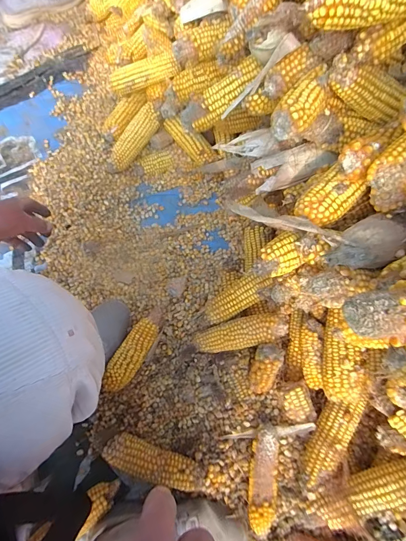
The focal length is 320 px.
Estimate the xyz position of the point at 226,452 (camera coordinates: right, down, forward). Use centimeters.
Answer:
(3.8, 29.1, 51.1)

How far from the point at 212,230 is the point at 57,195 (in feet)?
1.125

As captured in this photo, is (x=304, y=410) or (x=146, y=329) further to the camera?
(x=146, y=329)

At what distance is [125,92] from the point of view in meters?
0.716

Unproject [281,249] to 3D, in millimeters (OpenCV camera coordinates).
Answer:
(98, -26, 399)

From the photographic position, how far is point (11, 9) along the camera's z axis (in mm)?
884

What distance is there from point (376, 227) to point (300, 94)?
0.572ft

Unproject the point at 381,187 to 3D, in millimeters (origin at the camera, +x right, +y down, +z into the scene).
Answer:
(177, -82, 315)

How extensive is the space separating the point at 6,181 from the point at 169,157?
0.389 meters

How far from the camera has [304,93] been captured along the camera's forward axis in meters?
0.367

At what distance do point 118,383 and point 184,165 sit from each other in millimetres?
477

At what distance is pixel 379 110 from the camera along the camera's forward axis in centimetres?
39.1

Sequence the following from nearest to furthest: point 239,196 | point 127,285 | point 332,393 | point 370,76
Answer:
1. point 370,76
2. point 332,393
3. point 239,196
4. point 127,285

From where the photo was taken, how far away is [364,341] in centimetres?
34.9

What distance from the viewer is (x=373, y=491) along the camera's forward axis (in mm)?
401

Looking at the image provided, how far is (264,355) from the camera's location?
493mm

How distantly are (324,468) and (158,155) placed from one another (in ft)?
2.138

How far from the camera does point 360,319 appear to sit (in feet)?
0.818

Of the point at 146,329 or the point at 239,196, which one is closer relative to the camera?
the point at 239,196

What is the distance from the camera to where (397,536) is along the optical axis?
1.235 feet

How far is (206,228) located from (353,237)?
0.382 metres

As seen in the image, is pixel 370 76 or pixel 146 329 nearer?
pixel 370 76

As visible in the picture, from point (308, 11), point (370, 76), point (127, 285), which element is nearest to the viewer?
point (308, 11)
